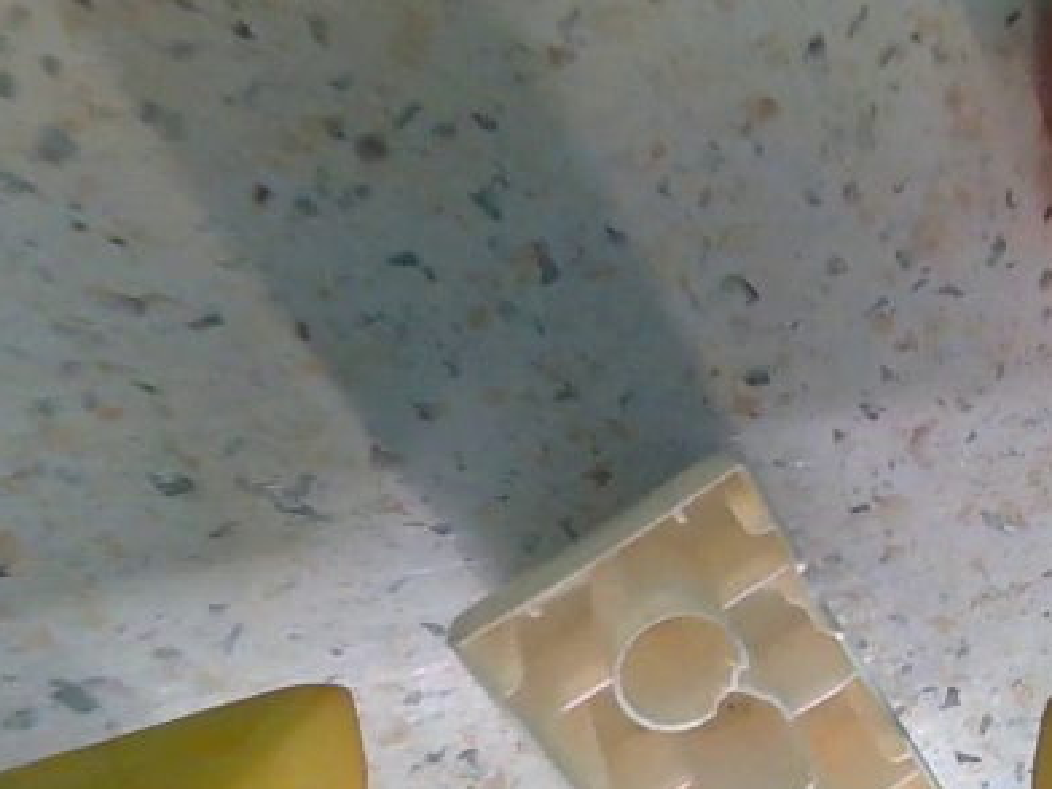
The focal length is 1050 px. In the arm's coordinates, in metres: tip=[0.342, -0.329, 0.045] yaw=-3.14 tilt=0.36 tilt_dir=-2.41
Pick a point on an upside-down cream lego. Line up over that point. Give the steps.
Upside-down cream lego: at (723, 728)
Going straight down, the gripper lands at: (670, 693)
Offset right in the image: about 0.005 m
Offset up in the image: about -0.006 m
Image right, in the arm's axes = (cos(yaw), sin(yaw)) = (cos(-3.14), sin(-3.14)) = (-1.000, -0.002)
Image up, in the arm's axes = (-sin(yaw), cos(yaw)) = (0.002, -1.000)
Move = offset right * image right + offset up * image up = 0.005 * (-1.000, -0.002) + (-0.006) * (0.002, -1.000) = (-0.005, 0.006) m
Target = tip + move = (0.342, -0.329) + (-0.005, 0.006) = (0.337, -0.323) m
Distance to move = sqrt((-0.005)^2 + 0.006^2) = 0.008 m
Already lined up (within 0.02 m)? 0.008 < 0.02, so yes
